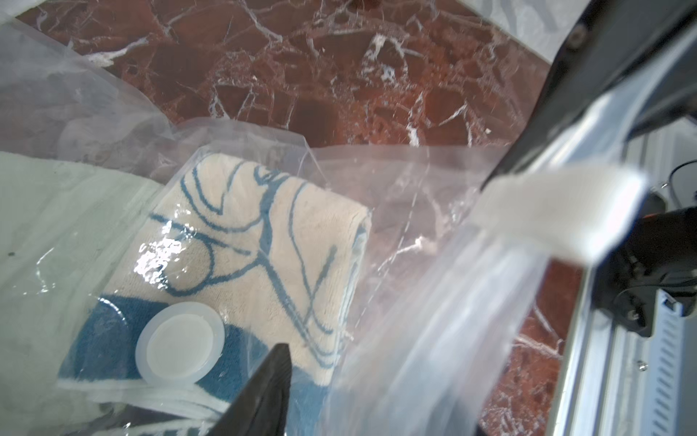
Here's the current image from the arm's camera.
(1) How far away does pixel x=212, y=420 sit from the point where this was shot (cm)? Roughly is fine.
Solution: Roughly 18 centimetres.
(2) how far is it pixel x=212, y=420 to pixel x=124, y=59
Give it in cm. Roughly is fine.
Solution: Somewhere around 36 centimetres.
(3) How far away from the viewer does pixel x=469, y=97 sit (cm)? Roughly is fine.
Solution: 35 centimetres, roughly.
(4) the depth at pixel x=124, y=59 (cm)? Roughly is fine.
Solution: It's about 28 centimetres away.
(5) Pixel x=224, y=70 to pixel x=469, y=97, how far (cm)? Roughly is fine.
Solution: My estimate is 33 centimetres.
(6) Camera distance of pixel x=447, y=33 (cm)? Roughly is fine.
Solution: About 38 centimetres from the camera.
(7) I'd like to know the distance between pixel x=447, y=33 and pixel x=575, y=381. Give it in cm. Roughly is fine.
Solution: approx 46 centimetres
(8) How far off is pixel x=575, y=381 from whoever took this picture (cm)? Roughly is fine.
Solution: 26 centimetres, roughly.
